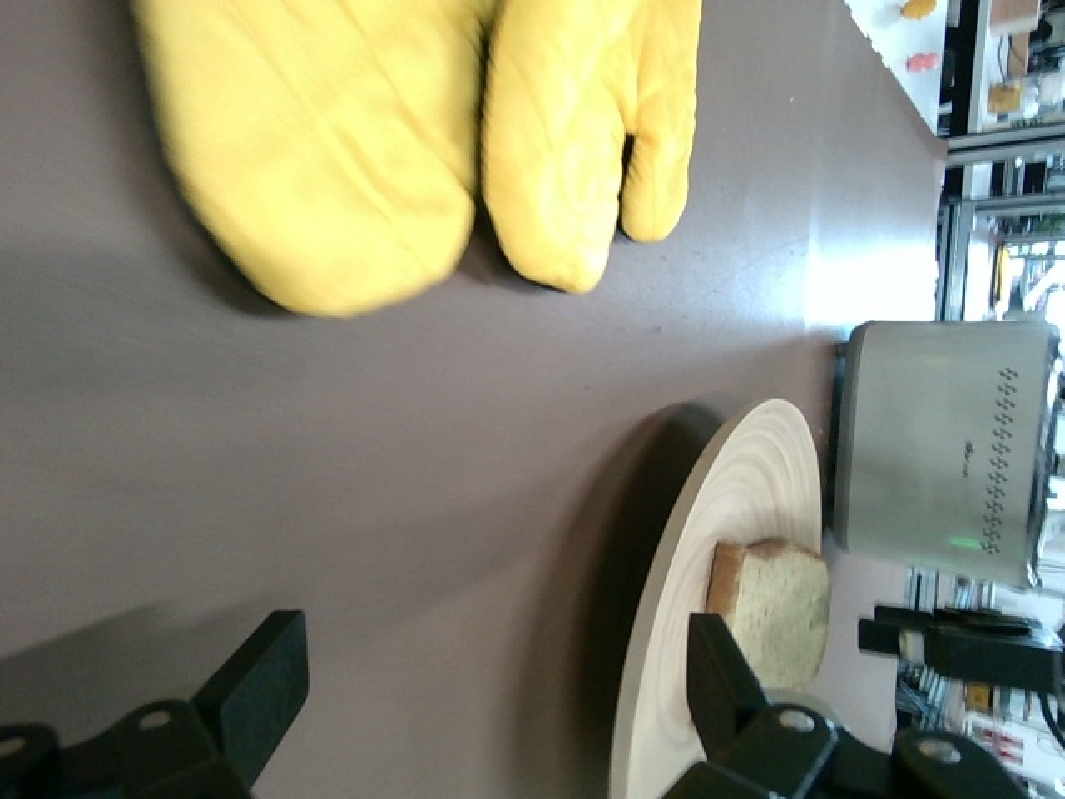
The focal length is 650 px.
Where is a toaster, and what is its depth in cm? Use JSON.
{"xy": [949, 450], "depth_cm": 57.0}
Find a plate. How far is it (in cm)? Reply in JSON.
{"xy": [731, 533], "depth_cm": 37.1}
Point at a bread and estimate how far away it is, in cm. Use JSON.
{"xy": [779, 603], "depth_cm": 39.0}
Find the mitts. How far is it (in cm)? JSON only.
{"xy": [418, 133], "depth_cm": 17.5}
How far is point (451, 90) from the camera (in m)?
0.18
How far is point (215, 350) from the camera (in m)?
0.15
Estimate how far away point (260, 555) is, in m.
0.17
